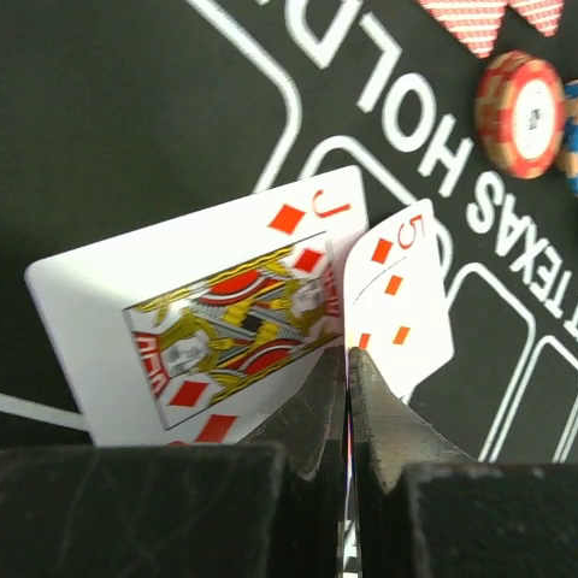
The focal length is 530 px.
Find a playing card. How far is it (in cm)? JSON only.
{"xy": [192, 312], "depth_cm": 12.6}
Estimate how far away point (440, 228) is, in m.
0.18
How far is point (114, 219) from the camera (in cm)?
11.0
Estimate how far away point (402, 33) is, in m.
0.15
